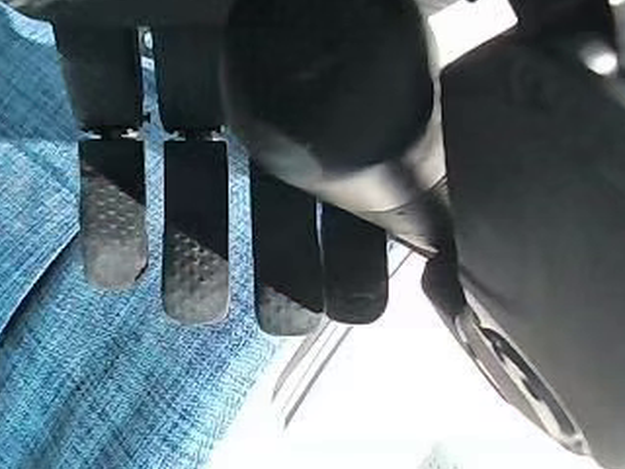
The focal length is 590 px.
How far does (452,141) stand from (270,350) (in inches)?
4.76

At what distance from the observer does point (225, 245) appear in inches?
5.29

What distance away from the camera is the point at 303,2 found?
0.283ft

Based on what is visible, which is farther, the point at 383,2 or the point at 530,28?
the point at 383,2

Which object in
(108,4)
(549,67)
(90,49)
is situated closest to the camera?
(549,67)

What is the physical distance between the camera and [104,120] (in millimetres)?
125

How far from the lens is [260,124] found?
3.61 inches

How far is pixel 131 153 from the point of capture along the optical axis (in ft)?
0.418

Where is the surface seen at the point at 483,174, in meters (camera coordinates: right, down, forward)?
(0.020, -0.007, 0.071)

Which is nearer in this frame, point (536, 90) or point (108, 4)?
point (536, 90)

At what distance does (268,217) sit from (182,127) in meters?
0.029

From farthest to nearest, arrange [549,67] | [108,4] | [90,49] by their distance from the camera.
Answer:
1. [90,49]
2. [108,4]
3. [549,67]

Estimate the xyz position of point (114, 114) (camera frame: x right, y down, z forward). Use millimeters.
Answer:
(-43, -26, 124)

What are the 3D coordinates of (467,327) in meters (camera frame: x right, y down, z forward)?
(0.024, 0.015, 0.097)

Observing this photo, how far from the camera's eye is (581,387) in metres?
0.076

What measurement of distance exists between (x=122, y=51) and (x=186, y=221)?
39 mm

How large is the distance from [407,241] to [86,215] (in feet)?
0.229

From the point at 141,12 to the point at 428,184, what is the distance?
0.051 m

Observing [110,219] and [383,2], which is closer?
[383,2]

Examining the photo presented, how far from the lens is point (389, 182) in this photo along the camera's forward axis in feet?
0.301

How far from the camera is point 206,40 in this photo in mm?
115

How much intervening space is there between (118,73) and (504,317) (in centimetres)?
8.8

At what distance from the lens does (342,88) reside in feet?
0.281
